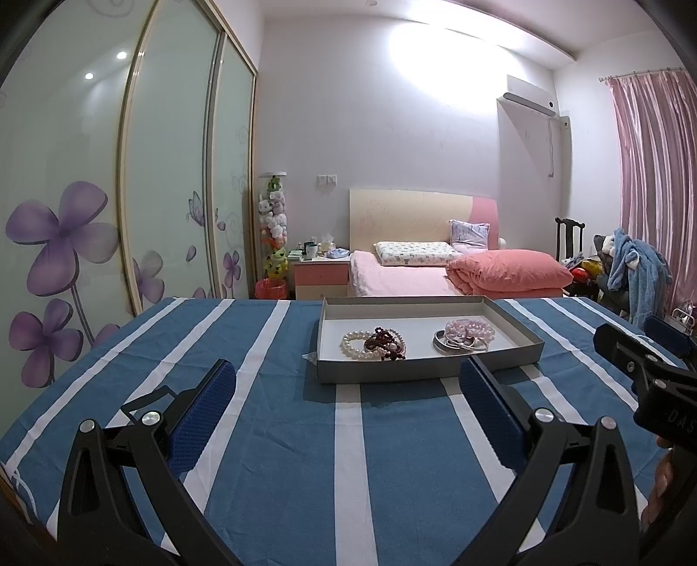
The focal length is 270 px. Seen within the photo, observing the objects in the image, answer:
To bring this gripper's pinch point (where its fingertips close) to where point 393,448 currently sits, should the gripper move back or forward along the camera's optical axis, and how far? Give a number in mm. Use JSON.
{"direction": "forward", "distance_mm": 81}

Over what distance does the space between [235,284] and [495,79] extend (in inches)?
129.60

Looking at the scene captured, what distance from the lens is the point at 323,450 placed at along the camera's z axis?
0.688ft

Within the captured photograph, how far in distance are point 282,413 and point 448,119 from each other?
2723mm

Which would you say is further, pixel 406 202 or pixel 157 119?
pixel 406 202

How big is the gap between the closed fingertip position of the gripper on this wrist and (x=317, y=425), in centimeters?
15.7

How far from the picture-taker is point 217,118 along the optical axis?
135.7 cm

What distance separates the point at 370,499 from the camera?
159 millimetres

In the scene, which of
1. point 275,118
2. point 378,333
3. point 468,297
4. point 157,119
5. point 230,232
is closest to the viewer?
point 378,333

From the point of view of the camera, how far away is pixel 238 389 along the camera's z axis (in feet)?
0.929

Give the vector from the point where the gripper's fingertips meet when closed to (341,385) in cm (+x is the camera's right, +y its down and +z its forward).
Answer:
(-0.7, 8.8, 17.4)

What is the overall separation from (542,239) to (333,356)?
3150mm

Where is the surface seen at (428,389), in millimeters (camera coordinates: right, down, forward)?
(96, 127, 294)

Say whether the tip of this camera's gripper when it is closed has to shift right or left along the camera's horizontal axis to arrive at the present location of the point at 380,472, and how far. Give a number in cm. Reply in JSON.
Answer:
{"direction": "right", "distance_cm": 2.8}

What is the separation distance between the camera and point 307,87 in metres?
1.977

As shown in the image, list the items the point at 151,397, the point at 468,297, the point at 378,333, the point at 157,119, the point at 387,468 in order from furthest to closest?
the point at 157,119
the point at 468,297
the point at 378,333
the point at 151,397
the point at 387,468

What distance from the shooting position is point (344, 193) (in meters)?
2.288

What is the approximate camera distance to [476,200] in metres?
2.273

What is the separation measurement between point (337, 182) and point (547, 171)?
7.932 feet

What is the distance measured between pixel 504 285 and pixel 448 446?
1251 millimetres

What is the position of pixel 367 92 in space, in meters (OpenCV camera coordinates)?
(0.182, -1.742, 2.018)

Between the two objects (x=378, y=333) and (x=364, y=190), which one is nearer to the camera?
(x=378, y=333)

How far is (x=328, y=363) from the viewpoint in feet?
0.976

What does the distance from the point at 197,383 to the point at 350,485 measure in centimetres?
22.5

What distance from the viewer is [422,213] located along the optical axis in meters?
2.289

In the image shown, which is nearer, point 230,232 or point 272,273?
point 230,232

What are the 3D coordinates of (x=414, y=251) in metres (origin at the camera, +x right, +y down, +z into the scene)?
(0.522, -0.238, 2.035)
